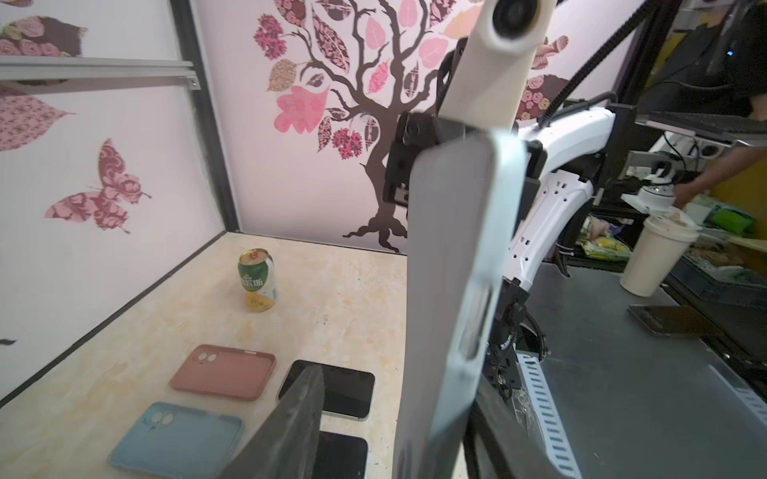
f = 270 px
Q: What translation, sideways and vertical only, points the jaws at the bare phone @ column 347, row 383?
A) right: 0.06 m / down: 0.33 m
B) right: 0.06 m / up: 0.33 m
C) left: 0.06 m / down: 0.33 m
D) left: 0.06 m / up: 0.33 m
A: C)
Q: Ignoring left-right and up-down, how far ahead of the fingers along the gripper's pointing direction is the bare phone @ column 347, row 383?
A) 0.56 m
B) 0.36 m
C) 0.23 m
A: C)
